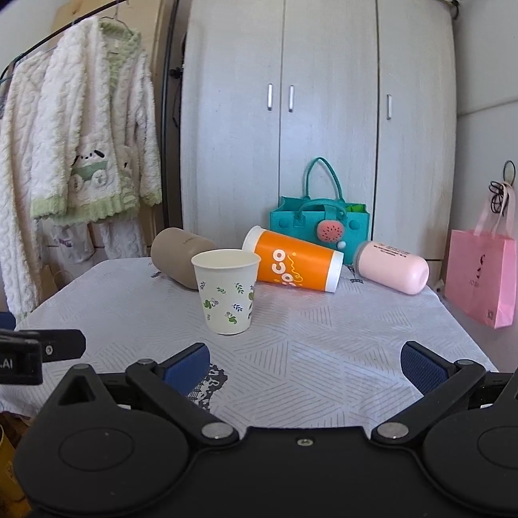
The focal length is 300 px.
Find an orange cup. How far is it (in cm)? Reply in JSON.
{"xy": [290, 261], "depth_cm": 39.9}
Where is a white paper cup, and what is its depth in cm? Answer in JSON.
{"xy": [226, 274], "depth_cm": 27.9}
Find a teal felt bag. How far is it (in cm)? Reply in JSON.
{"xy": [332, 223], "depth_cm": 83.5}
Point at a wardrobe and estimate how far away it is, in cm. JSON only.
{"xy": [285, 83], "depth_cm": 86.0}
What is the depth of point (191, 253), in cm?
38.0
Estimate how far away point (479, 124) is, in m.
0.855
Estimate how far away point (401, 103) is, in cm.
92.0
